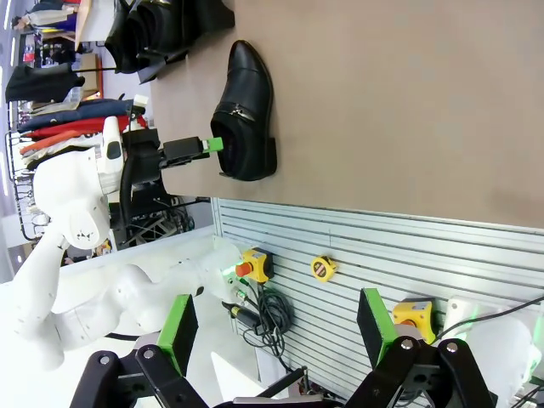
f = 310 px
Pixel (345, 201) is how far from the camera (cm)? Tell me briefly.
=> The depth of pixel (345, 201) is 48.0 centimetres.
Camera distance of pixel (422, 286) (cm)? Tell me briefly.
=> The distance from the camera to pixel (422, 286) is 54.5 centimetres.
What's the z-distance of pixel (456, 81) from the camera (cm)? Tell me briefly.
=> The camera sees pixel (456, 81) at a depth of 30.6 centimetres.
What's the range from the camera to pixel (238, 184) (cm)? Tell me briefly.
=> Pixel (238, 184) lies at roughly 69.2 centimetres from the camera.
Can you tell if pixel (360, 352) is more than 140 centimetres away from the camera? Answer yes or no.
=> no
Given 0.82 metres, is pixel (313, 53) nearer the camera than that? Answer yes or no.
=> yes
